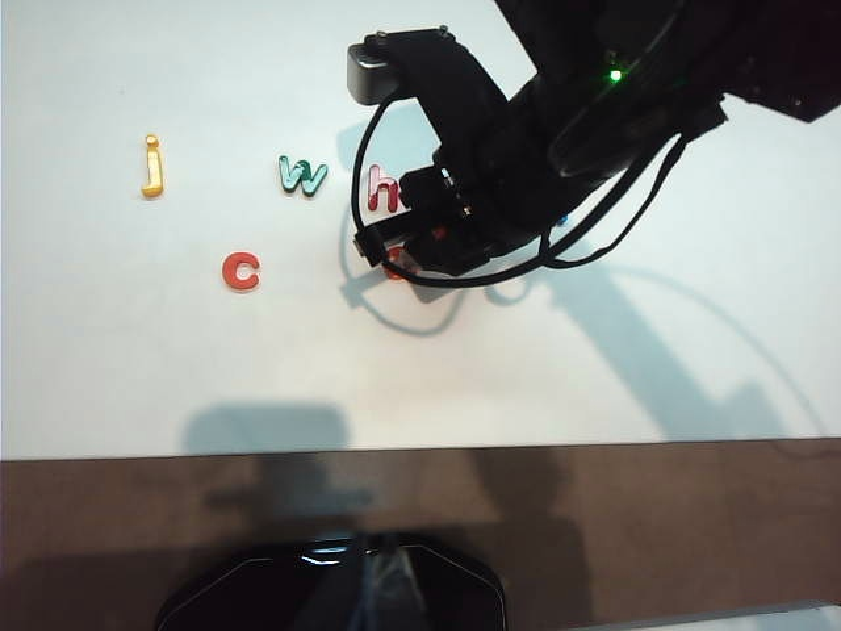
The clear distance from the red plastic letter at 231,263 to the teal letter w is 2 in.
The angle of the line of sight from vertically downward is 16 degrees.
